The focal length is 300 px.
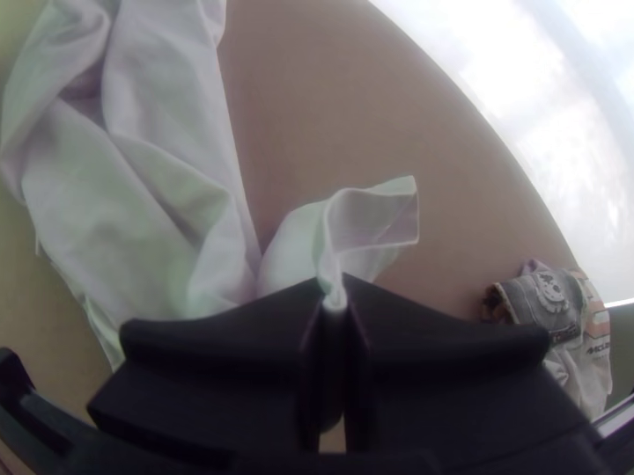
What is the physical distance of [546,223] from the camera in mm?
372

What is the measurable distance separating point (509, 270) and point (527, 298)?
0.075 m

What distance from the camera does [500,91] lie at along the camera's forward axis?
0.487 m

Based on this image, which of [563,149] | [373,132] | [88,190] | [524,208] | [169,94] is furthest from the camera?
[563,149]

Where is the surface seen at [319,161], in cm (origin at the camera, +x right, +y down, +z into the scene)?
(0.2, -6.8, 26.5)

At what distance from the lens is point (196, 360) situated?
1.62 inches

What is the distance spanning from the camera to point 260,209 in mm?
239

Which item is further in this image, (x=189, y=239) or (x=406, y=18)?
(x=406, y=18)

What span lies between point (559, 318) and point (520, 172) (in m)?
0.237

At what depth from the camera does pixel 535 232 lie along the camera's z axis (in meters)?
0.356

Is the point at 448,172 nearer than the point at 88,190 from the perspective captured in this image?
No

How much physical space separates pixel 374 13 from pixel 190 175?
1.214 feet

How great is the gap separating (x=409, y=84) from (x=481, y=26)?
31.1cm

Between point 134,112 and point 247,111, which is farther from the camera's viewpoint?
point 247,111

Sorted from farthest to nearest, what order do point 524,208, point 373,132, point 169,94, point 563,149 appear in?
point 563,149
point 524,208
point 373,132
point 169,94

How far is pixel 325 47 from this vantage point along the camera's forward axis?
0.300 m

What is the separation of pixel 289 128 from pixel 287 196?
0.066m

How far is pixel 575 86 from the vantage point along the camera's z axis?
353 millimetres

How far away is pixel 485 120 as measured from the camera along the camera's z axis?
1.216ft

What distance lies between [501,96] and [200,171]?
0.606 metres

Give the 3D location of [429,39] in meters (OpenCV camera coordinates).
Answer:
(0.238, -0.420, 0.512)

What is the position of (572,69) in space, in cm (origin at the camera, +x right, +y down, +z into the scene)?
(46.7, -29.3, 33.6)

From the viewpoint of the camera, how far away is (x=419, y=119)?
12.61 inches
